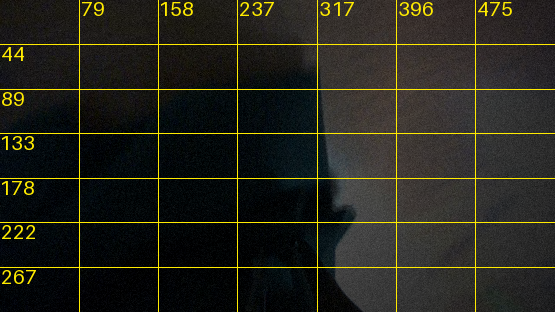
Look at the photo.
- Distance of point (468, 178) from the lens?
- 5.1 inches
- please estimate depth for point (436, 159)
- 4.8 inches
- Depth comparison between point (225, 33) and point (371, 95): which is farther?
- point (371, 95)
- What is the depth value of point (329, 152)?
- 4.1 inches
